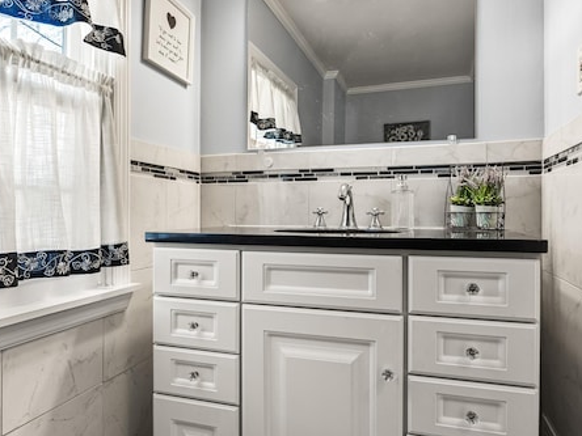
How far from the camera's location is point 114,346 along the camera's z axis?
1.44 metres

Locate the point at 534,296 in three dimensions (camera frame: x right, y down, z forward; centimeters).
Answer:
(58, 19, 100)

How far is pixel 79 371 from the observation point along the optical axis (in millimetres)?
1286

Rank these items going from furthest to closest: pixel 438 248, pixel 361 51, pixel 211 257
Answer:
pixel 361 51
pixel 211 257
pixel 438 248

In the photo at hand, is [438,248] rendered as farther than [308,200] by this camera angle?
No

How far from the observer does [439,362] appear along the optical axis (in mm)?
1068

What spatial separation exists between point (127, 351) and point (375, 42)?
1.56m

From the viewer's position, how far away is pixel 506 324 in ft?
3.35

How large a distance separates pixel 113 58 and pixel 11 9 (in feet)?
1.33

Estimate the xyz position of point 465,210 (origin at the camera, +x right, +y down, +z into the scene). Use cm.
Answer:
(64, -3, 153)

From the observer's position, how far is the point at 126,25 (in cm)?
146

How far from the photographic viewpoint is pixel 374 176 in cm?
177

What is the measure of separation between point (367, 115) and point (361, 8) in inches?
18.1

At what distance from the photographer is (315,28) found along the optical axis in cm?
186

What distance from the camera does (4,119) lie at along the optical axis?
1.02 meters

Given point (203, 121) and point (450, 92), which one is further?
point (203, 121)

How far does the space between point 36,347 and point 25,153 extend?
0.51 meters

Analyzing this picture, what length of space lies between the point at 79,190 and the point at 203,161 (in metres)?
0.83

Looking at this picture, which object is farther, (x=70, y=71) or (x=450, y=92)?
(x=450, y=92)

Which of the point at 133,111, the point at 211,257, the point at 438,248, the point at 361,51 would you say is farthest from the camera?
the point at 361,51

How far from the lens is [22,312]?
1.07 m

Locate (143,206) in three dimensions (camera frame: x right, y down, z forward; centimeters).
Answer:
(-55, -4, 159)

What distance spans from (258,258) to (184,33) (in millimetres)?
1171
